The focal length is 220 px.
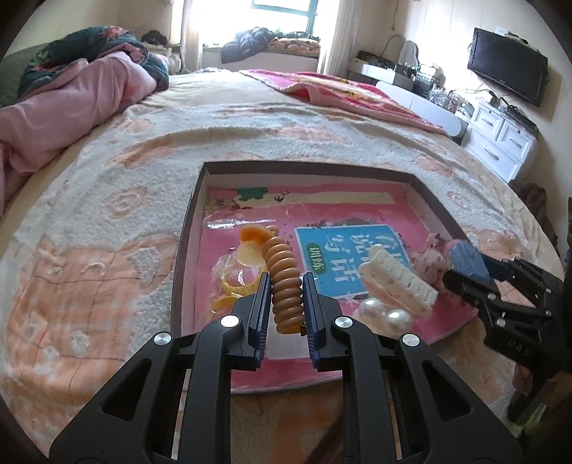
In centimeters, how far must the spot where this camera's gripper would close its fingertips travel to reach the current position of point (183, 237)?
8.4

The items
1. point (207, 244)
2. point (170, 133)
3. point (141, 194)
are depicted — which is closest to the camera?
point (207, 244)

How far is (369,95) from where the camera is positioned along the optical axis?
0.971 metres

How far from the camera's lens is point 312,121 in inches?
19.05

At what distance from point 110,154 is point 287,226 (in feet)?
1.216

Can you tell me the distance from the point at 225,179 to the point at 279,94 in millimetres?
595

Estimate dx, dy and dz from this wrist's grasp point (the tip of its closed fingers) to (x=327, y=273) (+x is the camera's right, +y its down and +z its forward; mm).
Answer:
(37, 5, 58)

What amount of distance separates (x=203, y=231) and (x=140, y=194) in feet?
0.431

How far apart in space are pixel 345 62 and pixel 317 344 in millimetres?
3057

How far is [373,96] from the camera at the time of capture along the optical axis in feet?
3.184

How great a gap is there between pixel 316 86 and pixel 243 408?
764 millimetres

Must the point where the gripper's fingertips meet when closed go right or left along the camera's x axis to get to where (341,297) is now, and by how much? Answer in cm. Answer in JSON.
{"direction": "right", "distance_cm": 4.7}

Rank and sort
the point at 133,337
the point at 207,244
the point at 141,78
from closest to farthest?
the point at 133,337
the point at 207,244
the point at 141,78

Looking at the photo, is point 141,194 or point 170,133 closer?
point 141,194

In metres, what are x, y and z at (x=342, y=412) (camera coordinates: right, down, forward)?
(0.038, 0.125, 0.105)

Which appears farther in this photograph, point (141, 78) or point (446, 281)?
point (141, 78)

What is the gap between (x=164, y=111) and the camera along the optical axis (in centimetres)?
47.9

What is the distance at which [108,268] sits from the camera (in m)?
0.163

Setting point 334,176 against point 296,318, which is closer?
point 296,318

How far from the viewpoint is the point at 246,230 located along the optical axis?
142mm

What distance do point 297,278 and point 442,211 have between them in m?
0.249

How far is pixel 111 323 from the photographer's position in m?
0.126

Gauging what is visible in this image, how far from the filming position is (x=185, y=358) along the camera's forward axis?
62mm

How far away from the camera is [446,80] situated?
53.37 inches

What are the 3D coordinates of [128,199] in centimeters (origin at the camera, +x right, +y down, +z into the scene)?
(-20.9, -3.8, 23.9)

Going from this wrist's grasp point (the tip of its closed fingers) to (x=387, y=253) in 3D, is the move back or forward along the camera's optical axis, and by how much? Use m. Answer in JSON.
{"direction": "forward", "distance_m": 0.035}

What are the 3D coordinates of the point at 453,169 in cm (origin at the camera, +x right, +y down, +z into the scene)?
(45.8, -15.9, 45.4)
